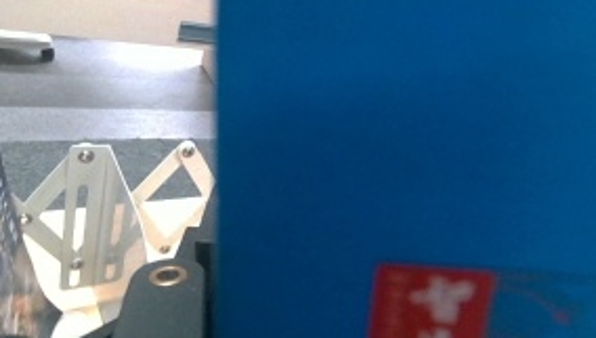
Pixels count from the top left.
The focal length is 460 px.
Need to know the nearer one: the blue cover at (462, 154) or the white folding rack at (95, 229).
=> blue cover
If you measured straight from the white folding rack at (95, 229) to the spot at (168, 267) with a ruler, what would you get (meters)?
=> 0.26
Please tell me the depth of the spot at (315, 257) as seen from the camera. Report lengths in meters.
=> 0.06
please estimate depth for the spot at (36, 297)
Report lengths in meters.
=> 0.30
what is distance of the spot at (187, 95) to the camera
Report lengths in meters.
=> 1.96
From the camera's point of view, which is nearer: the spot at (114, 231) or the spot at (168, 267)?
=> spot at (168, 267)
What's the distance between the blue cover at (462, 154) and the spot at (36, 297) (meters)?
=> 0.33
